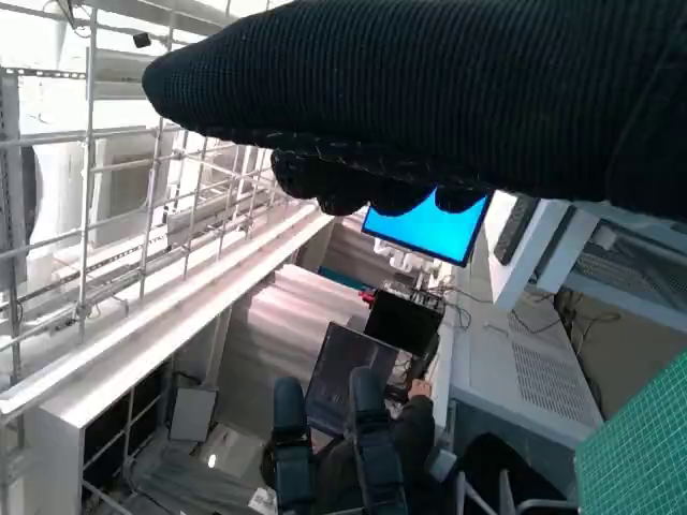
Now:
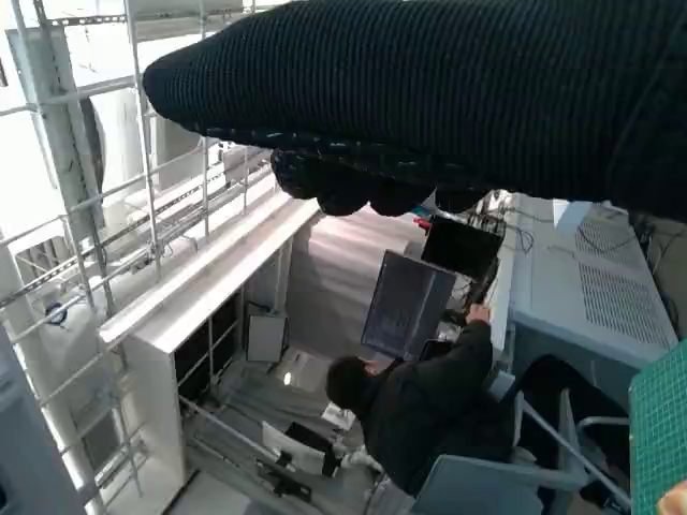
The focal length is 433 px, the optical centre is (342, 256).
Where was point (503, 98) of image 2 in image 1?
on the gripper
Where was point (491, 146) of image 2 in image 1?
on the gripper
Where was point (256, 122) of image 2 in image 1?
on the gripper
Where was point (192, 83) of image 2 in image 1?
on the gripper
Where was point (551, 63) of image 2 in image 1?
on the gripper
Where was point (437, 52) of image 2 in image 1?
on the gripper
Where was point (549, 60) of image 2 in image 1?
on the gripper
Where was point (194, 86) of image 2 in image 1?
on the gripper
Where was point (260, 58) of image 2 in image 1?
on the gripper
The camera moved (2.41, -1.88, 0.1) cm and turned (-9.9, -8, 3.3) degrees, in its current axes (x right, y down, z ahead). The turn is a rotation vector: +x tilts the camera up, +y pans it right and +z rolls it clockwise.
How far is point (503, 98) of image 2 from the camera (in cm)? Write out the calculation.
Same point in image 1: it moves with the camera, so can't triangulate
Estimated depth ≈ 5.7 cm
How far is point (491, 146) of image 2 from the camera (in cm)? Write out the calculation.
Same point in image 1: it moves with the camera, so can't triangulate
Estimated depth ≈ 6.0 cm
